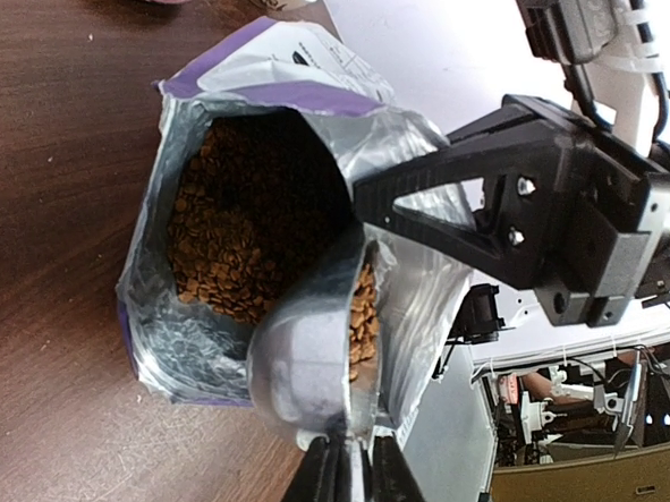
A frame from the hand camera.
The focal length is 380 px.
(1) Depth to the spot at pixel (101,175), please.
Solution: ~0.223 m.
(2) how far between the spot at pixel (626,222) and the spot at pixel (101,175)
Solution: ~0.285 m.
(3) Estimate depth: the spot at pixel (626,222).
Solution: ~0.099 m.
(4) Which of these two is further from the camera: the spot at pixel (168,73), the spot at pixel (34,177)?
Solution: The spot at pixel (168,73).
(5) In this photo, does the spot at pixel (69,204) lie less than 0.5 m from the point the shot was taken from? Yes or no?
Solution: Yes.
(6) How far does the camera sit from the spot at pixel (561,470)?
Solution: ~2.150 m.
(7) If I'm looking through this camera, how far away is the spot at pixel (364,192)?
Solution: ~0.137 m.
